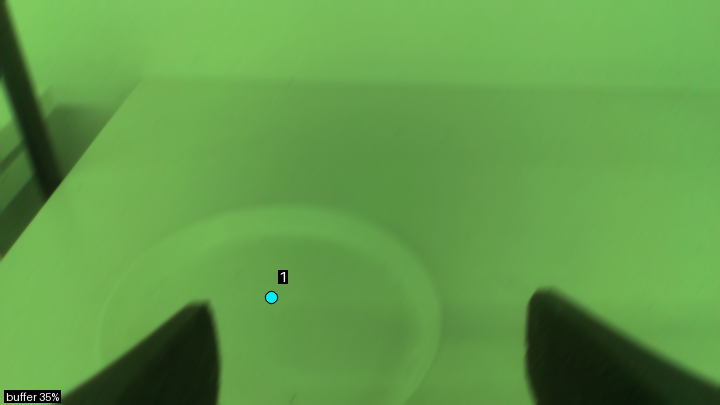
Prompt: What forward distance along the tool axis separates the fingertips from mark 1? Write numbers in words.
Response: eighteen centimetres

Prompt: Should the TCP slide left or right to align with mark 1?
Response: left

